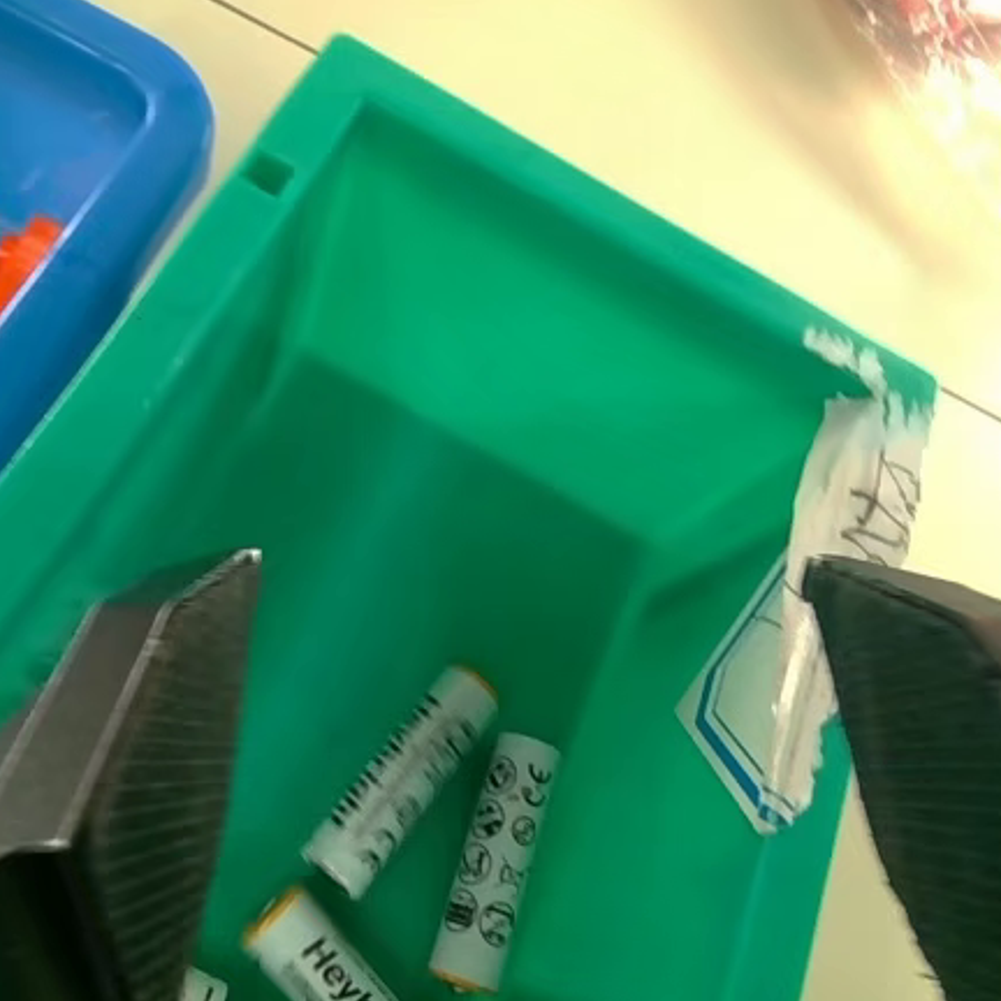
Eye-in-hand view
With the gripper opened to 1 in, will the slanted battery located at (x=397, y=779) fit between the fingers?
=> Yes
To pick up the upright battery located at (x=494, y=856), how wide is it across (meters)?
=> Best guess: 0.014 m.
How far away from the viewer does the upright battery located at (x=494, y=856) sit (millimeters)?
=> It's roughly 188 mm from the lens.
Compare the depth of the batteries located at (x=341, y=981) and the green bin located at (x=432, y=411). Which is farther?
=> The green bin.
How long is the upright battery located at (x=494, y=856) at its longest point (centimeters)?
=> I'd guess 5.2 cm.
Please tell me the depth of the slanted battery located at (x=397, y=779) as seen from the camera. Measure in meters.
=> Maybe 0.187 m.
